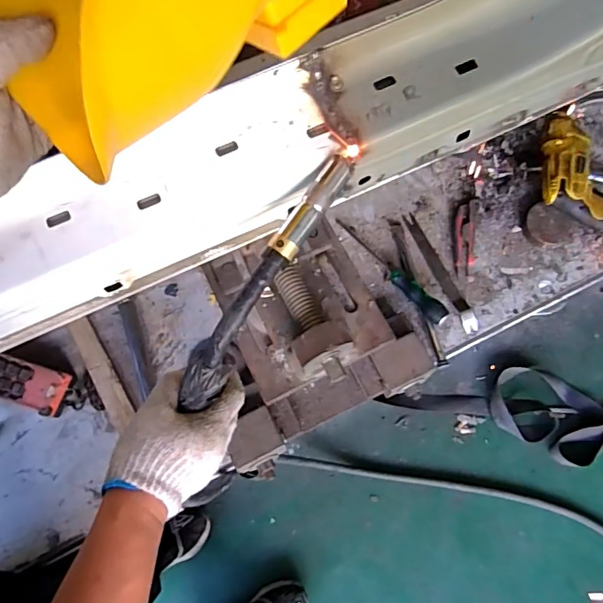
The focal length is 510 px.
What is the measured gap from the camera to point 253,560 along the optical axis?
48.21 inches

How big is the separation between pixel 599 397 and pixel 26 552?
130.2 cm

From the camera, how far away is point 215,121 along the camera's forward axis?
1.405 ft

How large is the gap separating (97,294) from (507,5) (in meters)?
0.450

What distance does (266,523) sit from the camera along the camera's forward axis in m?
1.240

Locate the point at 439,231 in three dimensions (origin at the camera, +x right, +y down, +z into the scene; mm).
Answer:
(246, -126, 902)

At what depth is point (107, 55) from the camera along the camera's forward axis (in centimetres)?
21.8

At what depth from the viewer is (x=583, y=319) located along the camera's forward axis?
137.9 centimetres

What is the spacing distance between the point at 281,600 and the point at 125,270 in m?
0.989

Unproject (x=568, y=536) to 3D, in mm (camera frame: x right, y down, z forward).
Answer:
(624, 550, 1180)

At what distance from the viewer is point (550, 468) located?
1236 millimetres

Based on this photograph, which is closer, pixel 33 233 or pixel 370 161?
pixel 33 233

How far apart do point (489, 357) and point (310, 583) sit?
0.730 metres

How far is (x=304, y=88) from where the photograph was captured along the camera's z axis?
444mm

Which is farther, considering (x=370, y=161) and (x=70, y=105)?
(x=370, y=161)

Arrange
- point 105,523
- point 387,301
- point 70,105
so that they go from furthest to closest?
point 387,301
point 105,523
point 70,105

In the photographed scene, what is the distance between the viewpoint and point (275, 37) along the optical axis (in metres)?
0.319

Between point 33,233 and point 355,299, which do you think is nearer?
point 33,233

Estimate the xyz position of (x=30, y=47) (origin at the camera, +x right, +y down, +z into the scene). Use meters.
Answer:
(-0.179, -0.168, 0.333)

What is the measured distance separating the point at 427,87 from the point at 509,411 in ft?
3.459

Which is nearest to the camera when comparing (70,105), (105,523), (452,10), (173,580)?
(70,105)

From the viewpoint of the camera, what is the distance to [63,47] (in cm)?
34.4

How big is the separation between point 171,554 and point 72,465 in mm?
500
